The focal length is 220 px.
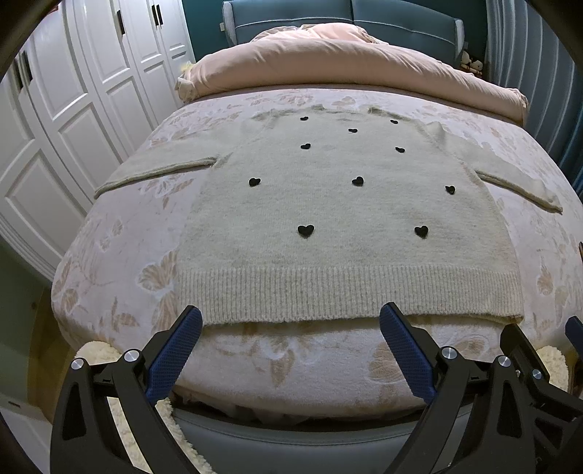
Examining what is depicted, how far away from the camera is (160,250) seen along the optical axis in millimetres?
301

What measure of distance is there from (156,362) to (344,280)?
0.743 feet

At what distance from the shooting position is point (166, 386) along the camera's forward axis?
65 millimetres

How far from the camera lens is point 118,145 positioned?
93.8 centimetres

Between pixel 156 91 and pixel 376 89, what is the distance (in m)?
1.490

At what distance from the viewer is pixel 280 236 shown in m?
0.307

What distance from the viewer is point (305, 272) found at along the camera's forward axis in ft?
0.884

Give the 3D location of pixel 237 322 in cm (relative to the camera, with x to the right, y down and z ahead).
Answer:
(-6.3, 8.8, 23.4)

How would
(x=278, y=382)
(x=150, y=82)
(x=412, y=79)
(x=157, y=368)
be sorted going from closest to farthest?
(x=157, y=368) < (x=278, y=382) < (x=412, y=79) < (x=150, y=82)

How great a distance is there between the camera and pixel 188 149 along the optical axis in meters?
0.474

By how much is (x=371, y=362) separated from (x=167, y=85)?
1989mm

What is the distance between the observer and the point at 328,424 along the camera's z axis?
0.193m

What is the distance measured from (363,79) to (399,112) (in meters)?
0.265

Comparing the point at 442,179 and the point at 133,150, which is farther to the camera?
the point at 133,150

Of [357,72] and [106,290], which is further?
[357,72]

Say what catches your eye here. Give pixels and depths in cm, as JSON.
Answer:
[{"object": "cream knit sweater", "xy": [339, 226], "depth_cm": 30.9}, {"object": "rolled pink duvet", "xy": [346, 62], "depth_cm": 61.9}, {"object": "bed", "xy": [292, 365], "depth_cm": 20.8}]

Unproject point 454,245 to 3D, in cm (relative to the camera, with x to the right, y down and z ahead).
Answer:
(24.3, 0.3, 27.2)

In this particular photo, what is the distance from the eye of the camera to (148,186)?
1.311ft
